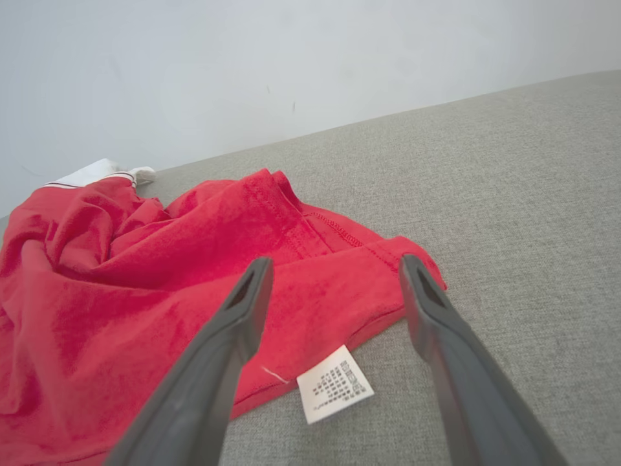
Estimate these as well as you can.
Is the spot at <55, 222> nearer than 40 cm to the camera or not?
Yep.

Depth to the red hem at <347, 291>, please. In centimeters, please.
About 16.2 cm.

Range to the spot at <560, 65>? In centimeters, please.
About 48.1 cm.

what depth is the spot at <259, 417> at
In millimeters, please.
About 143 mm.

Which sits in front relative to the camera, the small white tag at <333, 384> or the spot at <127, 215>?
The small white tag at <333, 384>.

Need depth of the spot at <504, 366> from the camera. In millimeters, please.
About 123 mm.

